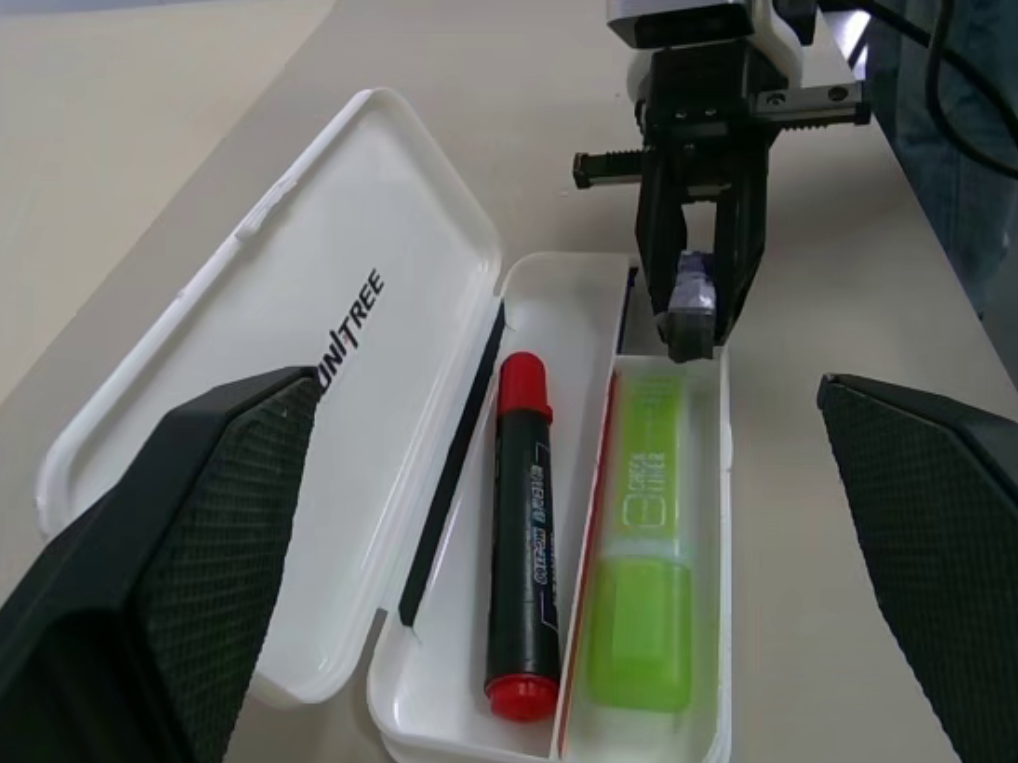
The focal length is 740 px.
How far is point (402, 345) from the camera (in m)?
0.241
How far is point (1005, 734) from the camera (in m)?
0.065
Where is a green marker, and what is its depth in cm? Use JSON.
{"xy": [641, 602], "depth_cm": 19.3}
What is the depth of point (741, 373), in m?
0.261
